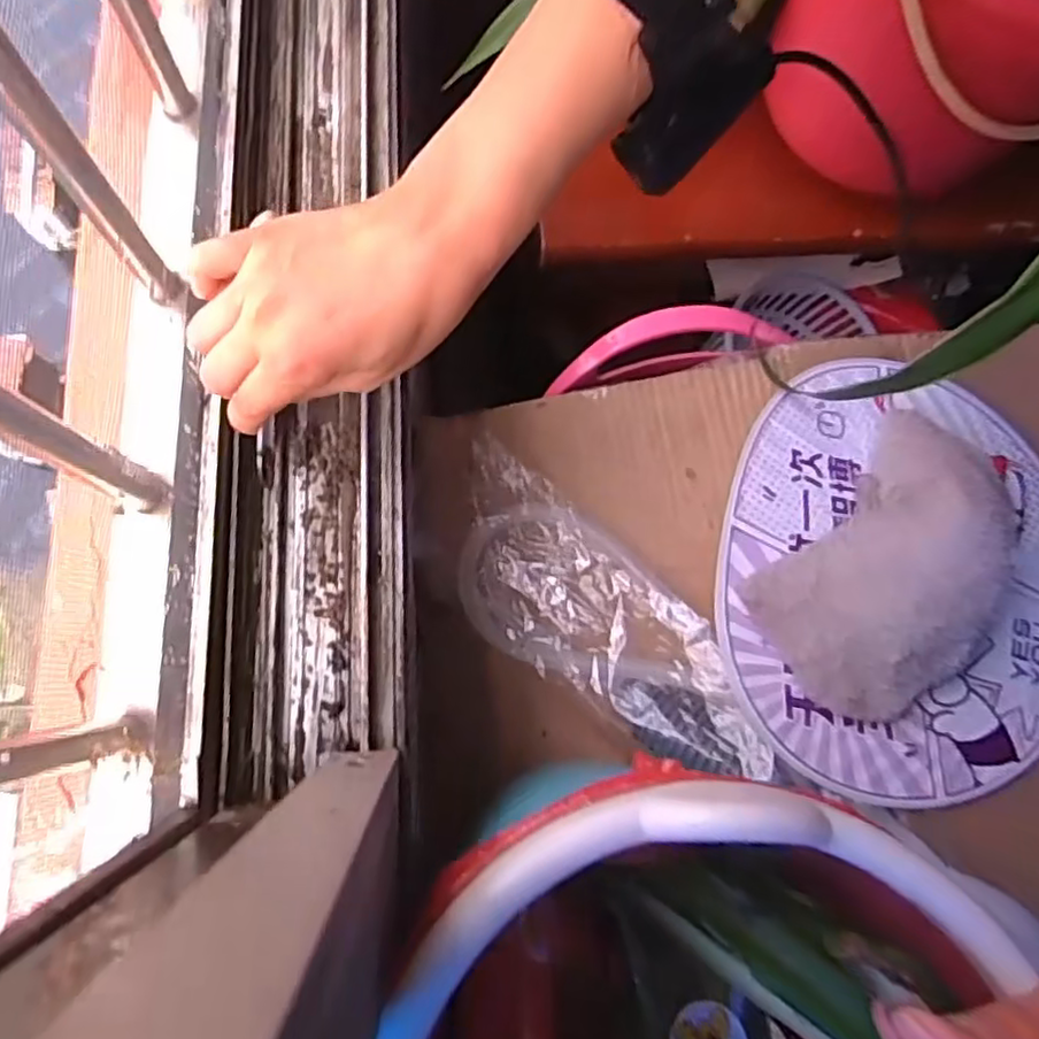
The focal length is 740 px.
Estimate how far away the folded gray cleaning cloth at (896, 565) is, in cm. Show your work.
Edge pixels: (991, 462), (802, 692)
Actual span ≈ 17.1 cm
Span in the image = √((991 - 802)² + (692 - 462)²) = 298 px
Depth = focal length · actual span / span in the image = 740 · 17.1 / 298 = 42.5 cm
